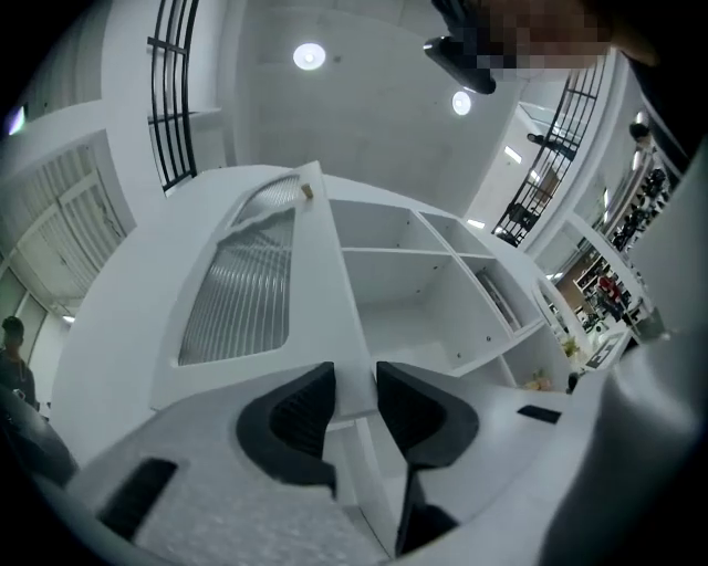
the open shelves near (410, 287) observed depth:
591 millimetres
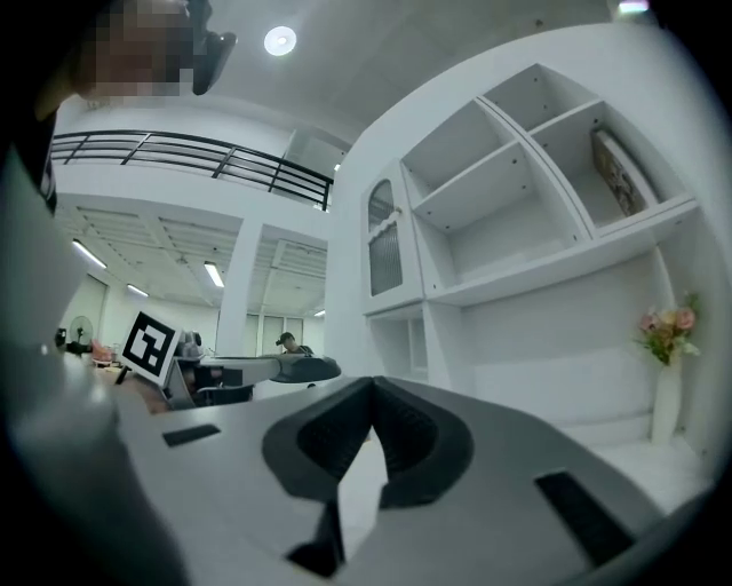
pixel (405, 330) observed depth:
776 millimetres
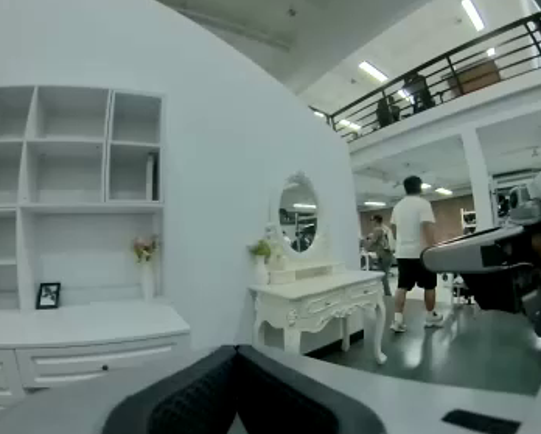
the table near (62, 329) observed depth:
611 millimetres
